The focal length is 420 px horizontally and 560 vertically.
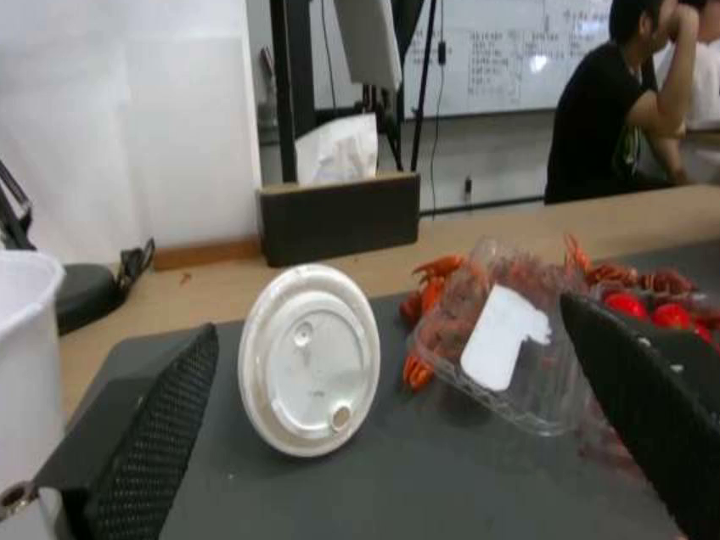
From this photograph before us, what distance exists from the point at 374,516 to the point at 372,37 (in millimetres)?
1177

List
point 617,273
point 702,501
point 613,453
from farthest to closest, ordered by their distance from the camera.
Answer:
1. point 617,273
2. point 613,453
3. point 702,501

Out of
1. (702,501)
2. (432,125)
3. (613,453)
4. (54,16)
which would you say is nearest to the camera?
(702,501)

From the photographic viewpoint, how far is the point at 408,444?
0.268 m

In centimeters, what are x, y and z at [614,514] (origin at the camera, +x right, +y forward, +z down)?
(13.4, 21.5, 9.7)

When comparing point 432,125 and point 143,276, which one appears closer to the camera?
point 143,276

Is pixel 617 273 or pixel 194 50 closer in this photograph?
pixel 617 273

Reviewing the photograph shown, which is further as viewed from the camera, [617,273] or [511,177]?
[511,177]

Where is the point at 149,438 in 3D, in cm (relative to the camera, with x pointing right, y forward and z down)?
(-4.4, 8.4, 2.6)

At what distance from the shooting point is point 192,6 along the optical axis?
0.571m

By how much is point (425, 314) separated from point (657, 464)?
0.263 metres

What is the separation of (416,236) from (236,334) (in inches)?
12.37

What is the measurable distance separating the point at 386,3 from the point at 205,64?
26.23 inches

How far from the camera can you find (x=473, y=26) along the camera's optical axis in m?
2.528

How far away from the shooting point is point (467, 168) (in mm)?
2950

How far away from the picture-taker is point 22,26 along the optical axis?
533 millimetres

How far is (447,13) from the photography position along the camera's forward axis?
8.140 ft

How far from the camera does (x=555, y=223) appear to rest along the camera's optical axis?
0.677 m

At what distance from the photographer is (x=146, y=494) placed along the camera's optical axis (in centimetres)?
8.1

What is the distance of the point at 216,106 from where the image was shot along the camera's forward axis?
575 mm

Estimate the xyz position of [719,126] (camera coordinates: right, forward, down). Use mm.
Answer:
(1222, 1423, -366)

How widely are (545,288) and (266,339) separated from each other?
0.260 metres

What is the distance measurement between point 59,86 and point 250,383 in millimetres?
532
